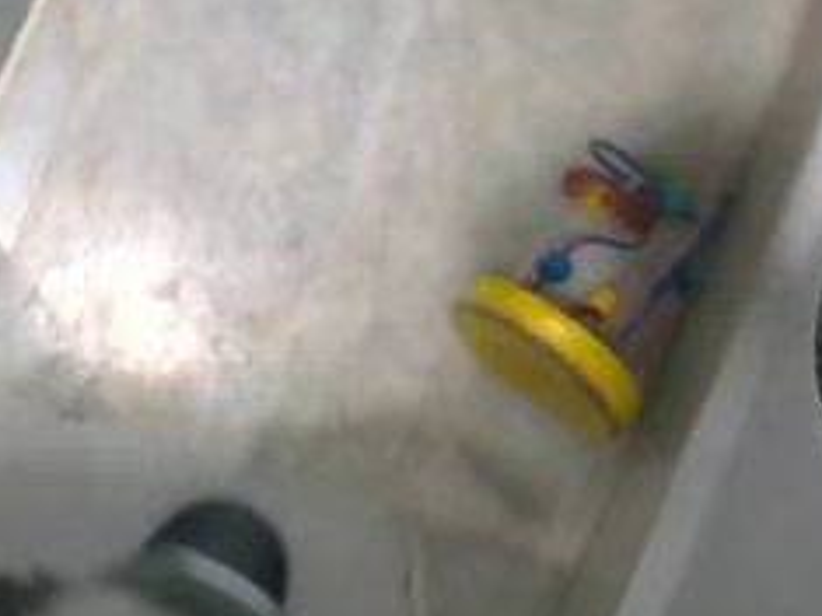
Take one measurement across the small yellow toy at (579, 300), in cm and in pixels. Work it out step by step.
Actual size ≈ 11.8 cm
Edges: (526, 393), (658, 165)
Apparent size = √((658 - 526)² + (393 - 165)²) = 263 px
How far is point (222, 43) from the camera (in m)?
0.640
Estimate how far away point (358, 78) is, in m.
0.637
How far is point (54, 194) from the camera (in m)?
0.641
